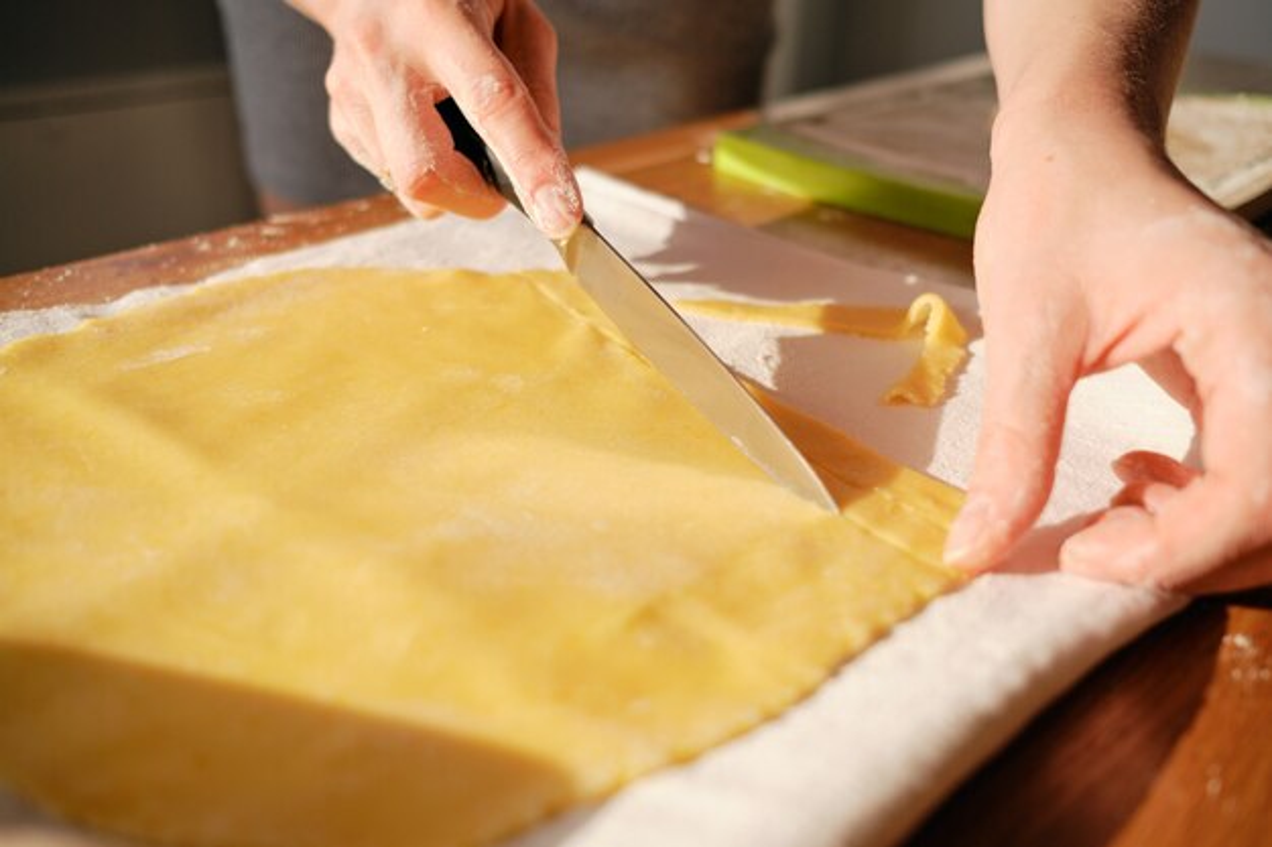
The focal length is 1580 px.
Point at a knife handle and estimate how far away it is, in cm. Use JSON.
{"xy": [476, 151], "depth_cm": 77.1}
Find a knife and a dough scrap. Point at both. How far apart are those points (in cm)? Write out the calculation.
Knife: at (661, 336), depth ≈ 66.9 cm
Dough scrap: at (872, 328), depth ≈ 74.9 cm
Gap in the image plane ≈ 10.2 cm
Depth gap = 74.9 − 66.9 = 8.0 cm
Distance = √(gap in the image plane² + depth gap²) = √(10.2² + 8.0²) = 13.0 cm
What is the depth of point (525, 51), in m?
0.832
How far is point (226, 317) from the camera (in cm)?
72.5
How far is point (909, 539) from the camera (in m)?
0.592
